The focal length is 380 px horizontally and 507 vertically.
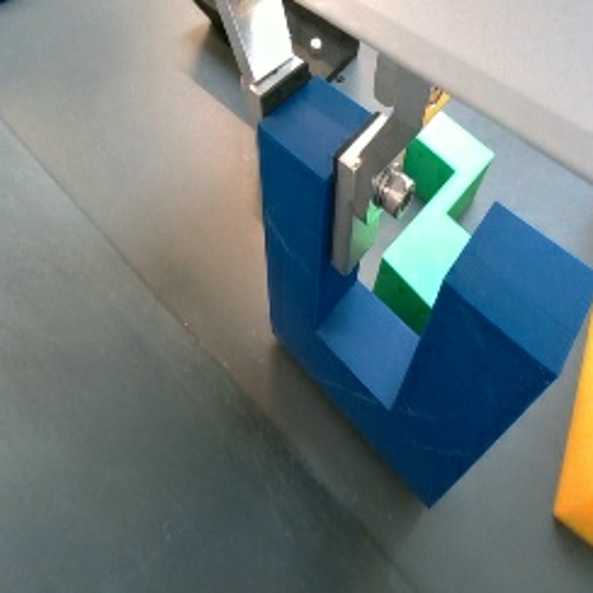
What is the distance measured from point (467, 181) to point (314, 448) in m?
0.15

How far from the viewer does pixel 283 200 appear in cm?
13.4

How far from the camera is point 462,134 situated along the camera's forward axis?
0.24 m

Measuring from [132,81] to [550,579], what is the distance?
1.159 ft

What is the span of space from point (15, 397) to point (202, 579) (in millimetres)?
73

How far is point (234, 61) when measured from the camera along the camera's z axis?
0.31m

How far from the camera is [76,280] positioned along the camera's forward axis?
0.18 meters

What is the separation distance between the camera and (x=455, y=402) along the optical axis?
0.12 meters

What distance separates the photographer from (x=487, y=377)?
10.3 centimetres

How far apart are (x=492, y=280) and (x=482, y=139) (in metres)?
0.22

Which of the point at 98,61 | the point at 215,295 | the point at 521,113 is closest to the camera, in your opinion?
the point at 521,113

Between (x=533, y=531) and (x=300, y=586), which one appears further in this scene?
(x=533, y=531)

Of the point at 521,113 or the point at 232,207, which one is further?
the point at 232,207

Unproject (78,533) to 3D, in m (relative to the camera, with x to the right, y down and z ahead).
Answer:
(-0.059, 0.048, 0.101)

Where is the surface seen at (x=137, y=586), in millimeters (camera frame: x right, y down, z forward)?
(-42, 58, 100)

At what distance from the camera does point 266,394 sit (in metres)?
0.20

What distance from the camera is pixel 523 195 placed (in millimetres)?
263

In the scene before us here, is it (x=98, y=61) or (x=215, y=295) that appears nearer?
(x=215, y=295)

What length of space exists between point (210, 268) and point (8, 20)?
27.4 centimetres

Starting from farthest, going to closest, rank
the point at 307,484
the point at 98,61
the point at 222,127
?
the point at 98,61 > the point at 222,127 > the point at 307,484

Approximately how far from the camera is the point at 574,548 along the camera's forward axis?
0.572 ft

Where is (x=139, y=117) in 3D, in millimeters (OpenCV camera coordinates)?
(-117, -100, 280)

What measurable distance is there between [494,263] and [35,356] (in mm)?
152
